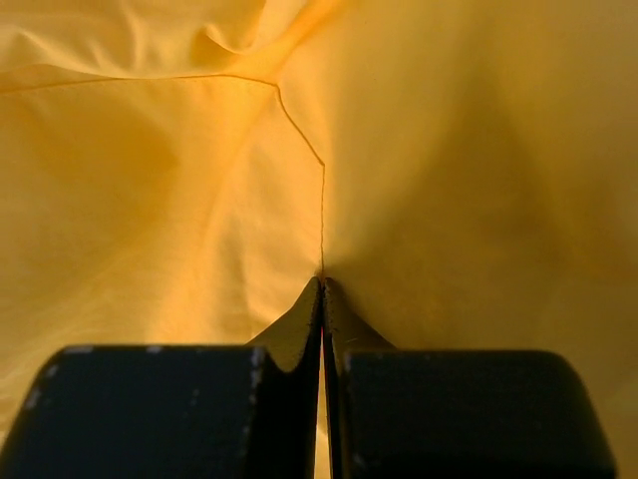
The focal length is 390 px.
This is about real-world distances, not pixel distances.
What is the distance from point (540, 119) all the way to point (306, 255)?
0.087m

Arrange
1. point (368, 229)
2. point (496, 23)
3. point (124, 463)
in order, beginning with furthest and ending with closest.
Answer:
point (368, 229) > point (496, 23) > point (124, 463)

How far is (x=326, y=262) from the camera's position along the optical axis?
0.483 ft

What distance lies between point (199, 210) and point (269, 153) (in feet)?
0.145

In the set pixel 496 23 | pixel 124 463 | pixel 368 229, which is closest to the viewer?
pixel 124 463

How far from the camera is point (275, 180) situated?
151 millimetres

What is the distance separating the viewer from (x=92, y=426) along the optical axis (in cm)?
3.1

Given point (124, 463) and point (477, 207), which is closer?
point (124, 463)

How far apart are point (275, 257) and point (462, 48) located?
0.096 meters

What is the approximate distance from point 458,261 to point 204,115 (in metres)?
0.109

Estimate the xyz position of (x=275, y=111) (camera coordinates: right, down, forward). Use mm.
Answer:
(-17, -49, 150)

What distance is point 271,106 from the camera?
15.0cm

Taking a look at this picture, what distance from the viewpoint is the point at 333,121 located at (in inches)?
5.36

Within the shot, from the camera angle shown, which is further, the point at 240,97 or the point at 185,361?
the point at 240,97

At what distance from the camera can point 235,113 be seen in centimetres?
15.4

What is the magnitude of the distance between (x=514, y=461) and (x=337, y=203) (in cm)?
11.7

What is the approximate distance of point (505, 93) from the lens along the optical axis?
0.345ft

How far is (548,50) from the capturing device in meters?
0.096

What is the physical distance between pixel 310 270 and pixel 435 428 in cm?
12.2

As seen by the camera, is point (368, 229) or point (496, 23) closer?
point (496, 23)

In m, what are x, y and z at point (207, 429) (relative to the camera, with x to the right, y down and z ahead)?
(-0.009, 0.014, 0.030)

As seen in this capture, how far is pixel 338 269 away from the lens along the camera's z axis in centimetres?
14.5

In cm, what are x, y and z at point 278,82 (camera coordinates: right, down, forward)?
(-1.5, -5.9, 14.6)
